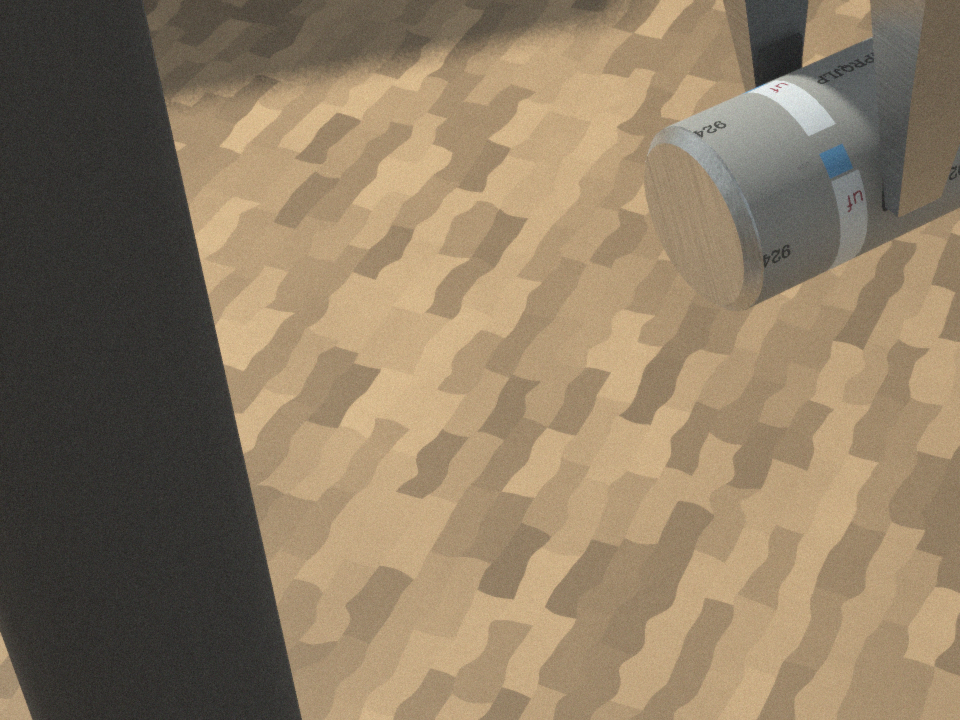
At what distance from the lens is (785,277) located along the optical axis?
0.773 metres

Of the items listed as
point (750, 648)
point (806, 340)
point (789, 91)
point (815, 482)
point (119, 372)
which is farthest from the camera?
point (806, 340)

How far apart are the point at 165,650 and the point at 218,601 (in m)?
0.015

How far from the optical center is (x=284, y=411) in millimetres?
1188

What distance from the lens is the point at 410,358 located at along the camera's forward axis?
1.224 metres

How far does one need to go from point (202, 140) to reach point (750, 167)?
26.47 inches

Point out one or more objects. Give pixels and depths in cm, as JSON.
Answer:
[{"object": "can", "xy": [779, 183], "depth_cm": 75.8}]

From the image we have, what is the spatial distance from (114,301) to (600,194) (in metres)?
0.930

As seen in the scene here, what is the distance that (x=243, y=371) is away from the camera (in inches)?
47.71

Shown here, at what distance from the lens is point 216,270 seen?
4.197ft

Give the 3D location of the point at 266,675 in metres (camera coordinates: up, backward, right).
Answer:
(-0.071, -0.532, -0.048)

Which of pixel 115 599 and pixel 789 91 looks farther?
pixel 789 91

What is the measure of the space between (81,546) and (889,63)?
0.351 m

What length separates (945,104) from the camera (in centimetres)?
73.6

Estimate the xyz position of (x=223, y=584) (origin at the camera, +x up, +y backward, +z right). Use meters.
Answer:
(-0.047, -0.499, -0.054)

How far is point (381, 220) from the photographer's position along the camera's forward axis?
4.329ft

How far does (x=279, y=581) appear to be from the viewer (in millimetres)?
1092

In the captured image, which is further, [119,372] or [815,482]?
[815,482]
